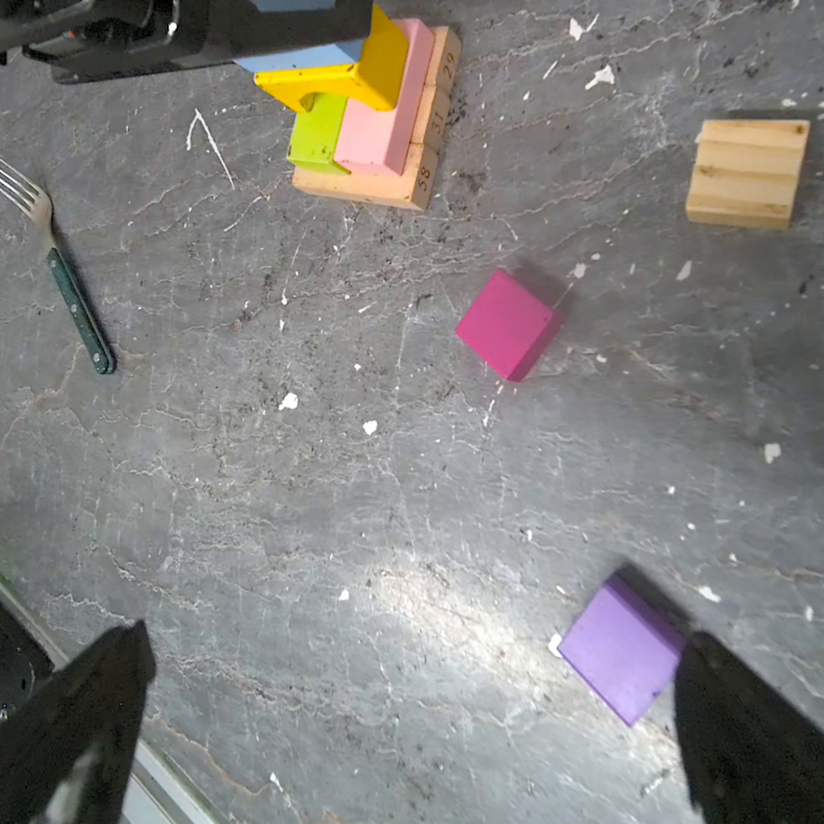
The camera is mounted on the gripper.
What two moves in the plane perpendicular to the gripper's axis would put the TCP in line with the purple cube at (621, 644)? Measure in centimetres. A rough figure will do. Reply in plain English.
The in-plane displacement from the gripper axis to the purple cube at (621, 644) amounts to 7 centimetres right and 8 centimetres down.

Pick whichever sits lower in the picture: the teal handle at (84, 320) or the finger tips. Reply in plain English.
In the picture, the finger tips appear lower than the teal handle at (84, 320).

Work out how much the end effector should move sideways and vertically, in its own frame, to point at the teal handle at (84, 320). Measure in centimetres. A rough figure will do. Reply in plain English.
The in-plane displacement from the gripper axis to the teal handle at (84, 320) amounts to 22 centimetres left and 8 centimetres down.

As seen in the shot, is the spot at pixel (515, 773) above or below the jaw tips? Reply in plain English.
The spot at pixel (515, 773) appears below the jaw tips in the shot.

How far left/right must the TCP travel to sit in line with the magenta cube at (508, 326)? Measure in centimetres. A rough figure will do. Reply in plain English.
The sideways correction needed to align the end effector with the magenta cube at (508, 326) is 4 centimetres right.

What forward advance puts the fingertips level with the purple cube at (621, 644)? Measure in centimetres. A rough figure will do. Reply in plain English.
The axial distance from the jaws to the purple cube at (621, 644) is 6 centimetres.

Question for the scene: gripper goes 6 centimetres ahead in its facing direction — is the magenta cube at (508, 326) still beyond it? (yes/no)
yes

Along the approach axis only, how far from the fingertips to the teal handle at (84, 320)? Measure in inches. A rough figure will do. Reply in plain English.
The forward offset of the teal handle at (84, 320) from the gripper's fingertips along the gripper's pointing direction is 11 inches.

